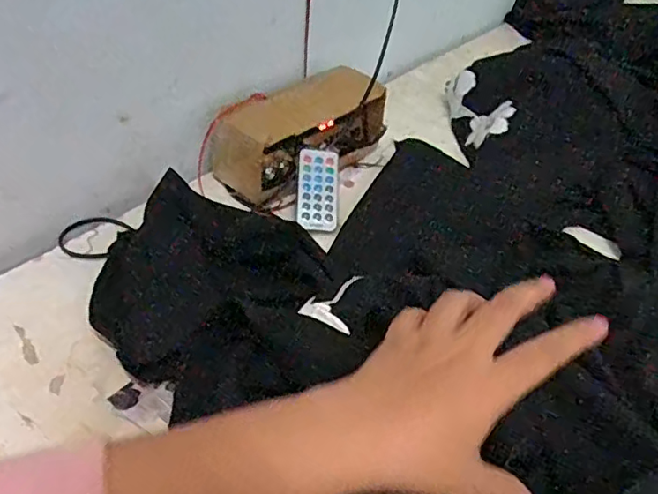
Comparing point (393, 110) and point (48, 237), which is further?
point (393, 110)

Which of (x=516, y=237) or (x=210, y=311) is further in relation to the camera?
(x=516, y=237)

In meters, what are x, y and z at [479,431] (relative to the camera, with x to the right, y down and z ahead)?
(0.077, 0.095, 0.298)

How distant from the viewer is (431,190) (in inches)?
23.61

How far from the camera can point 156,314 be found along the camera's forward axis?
17.42 inches

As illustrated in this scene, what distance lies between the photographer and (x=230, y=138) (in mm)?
554

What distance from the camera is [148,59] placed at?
508 mm

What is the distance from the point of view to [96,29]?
1.478ft

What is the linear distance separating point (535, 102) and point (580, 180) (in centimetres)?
11.9

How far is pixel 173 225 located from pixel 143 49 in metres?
0.156

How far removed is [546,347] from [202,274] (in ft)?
0.872

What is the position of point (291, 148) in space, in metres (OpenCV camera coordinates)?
(-0.038, -0.101, 0.595)

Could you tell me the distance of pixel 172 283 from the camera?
456 mm

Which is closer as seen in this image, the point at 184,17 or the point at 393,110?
the point at 184,17

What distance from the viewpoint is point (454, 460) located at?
293mm

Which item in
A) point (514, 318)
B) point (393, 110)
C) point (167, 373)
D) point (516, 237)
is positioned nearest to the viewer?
point (514, 318)

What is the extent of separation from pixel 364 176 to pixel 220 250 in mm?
215

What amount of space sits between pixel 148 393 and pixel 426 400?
0.220m

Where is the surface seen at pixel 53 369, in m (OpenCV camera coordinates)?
(-0.201, 0.089, 0.422)

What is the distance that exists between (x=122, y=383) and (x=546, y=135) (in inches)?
19.64

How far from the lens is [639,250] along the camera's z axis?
538 millimetres

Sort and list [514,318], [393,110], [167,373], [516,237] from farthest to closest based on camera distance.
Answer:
1. [393,110]
2. [516,237]
3. [167,373]
4. [514,318]

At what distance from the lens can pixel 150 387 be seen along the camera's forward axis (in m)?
0.418
